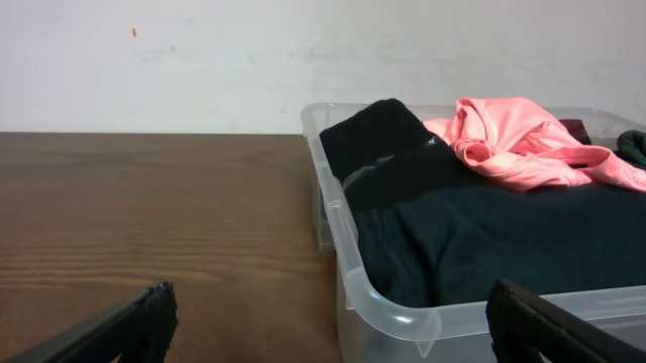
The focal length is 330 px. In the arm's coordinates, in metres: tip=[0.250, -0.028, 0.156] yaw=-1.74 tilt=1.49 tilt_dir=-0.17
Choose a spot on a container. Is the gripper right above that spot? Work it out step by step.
Container: at (338, 243)
Going straight down, the gripper lands: below the image
Offset right in the image: about 0.011 m
Offset up in the image: about 0.070 m
Image right, in the arm's axes = (cos(yaw), sin(yaw)) = (cos(-1.74), sin(-1.74)) = (-0.168, -0.986)
Image up, in the arm's axes = (-sin(yaw), cos(yaw)) = (0.986, -0.168)
Move = offset right * image right + offset up * image up = 0.011 * (-0.168, -0.986) + 0.070 * (0.986, -0.168) = (0.067, -0.023) m
Target = tip + move = (0.250, -0.028) + (0.067, -0.023) = (0.317, -0.051) m
Distance to move = sqrt(0.067^2 + (-0.023)^2) = 0.071 m
Lined up (within 0.02 m)? 0.071 >= 0.02, so no
